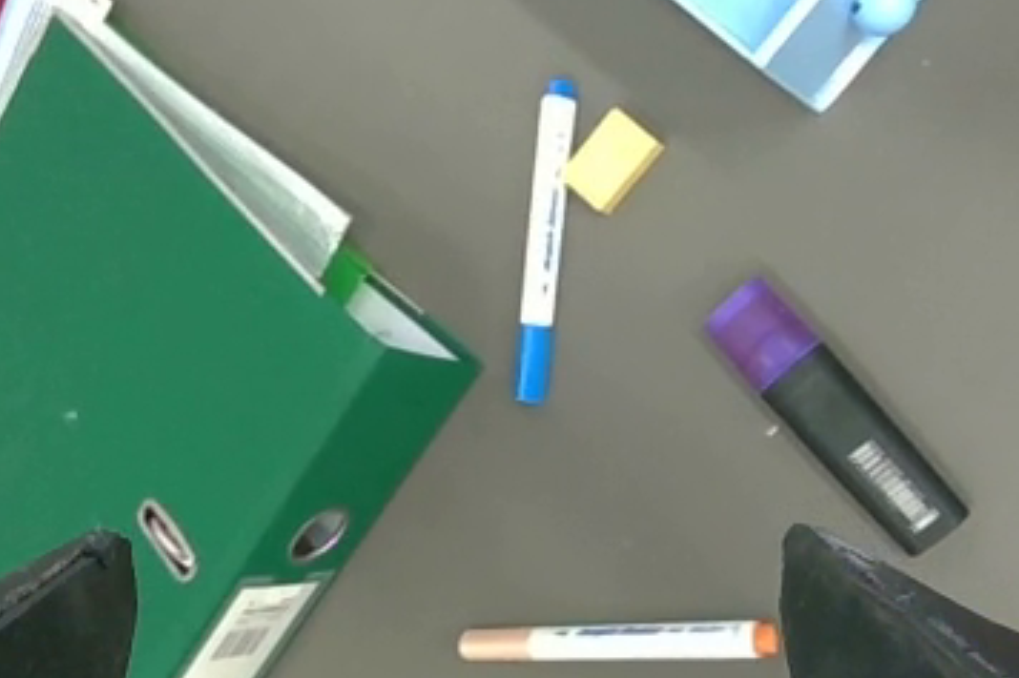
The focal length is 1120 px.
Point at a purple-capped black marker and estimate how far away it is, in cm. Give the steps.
Pixel: (768, 341)
Edge pixels: (730, 299), (940, 537)
Size in the image = √((940 - 730)² + (537 - 299)²) = 317 px
Actual size ≈ 10.4 cm
Depth = focal length × actual size / size in the image = 1120 × 10.4 / 317 = 36.7 cm
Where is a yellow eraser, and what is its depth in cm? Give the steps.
Pixel: (616, 155)
Edge pixels: (583, 195), (640, 126)
Size in the image = √((640 - 583)² + (195 - 126)²) = 89 px
Actual size ≈ 3.2 cm
Depth = focal length × actual size / size in the image = 1120 × 3.2 / 89 = 40.3 cm
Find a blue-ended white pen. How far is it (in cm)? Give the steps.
Pixel: (559, 98)
Edge pixels: (529, 402), (559, 81)
Size in the image = √((559 - 529)² + (402 - 81)²) = 322 px
Actual size ≈ 12.3 cm
Depth = focal length × actual size / size in the image = 1120 × 12.3 / 322 = 42.8 cm
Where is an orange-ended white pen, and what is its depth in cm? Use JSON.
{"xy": [668, 639], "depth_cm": 40.4}
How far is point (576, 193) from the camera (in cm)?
42.8
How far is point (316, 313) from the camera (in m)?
0.408
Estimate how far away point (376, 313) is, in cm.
46.6
